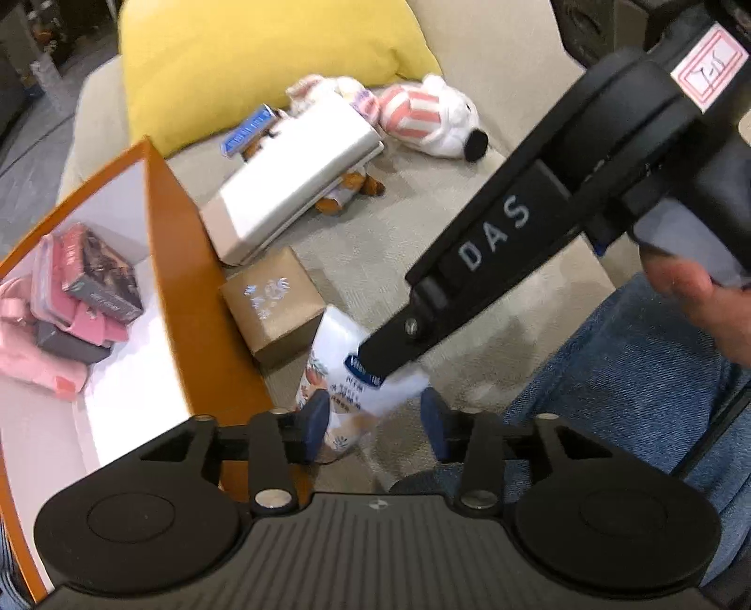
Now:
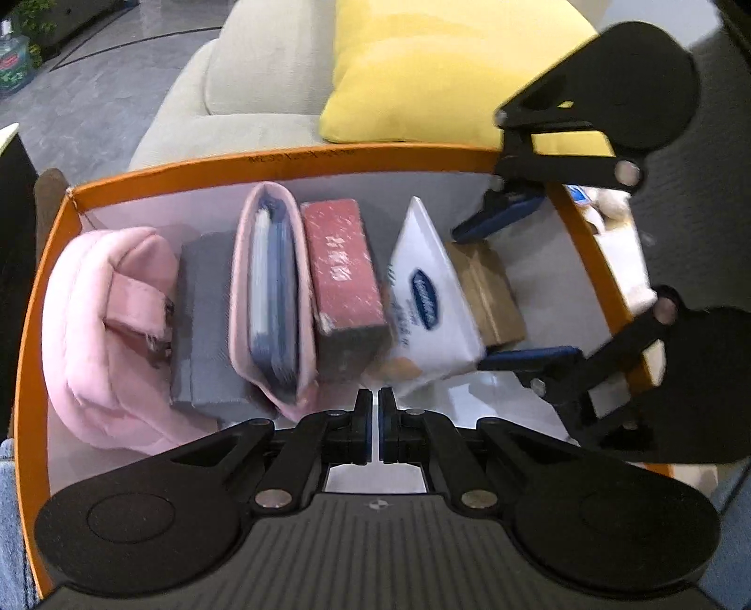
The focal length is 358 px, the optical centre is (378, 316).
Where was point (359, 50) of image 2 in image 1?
[136, 103]
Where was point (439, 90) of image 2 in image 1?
[194, 97]
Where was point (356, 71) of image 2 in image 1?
[138, 118]
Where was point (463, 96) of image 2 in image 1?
[214, 90]
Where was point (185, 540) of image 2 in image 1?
on the gripper
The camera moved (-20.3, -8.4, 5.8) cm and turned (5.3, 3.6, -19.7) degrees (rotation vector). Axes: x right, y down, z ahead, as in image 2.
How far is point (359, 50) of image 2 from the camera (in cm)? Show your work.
Match in image 1: (136, 103)
Lens distortion: too large to triangulate
Estimated depth ≈ 26.3 cm
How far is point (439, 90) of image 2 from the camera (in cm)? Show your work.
Match in image 1: (194, 97)
Lens distortion: too large to triangulate
Estimated depth ≈ 28.5 cm
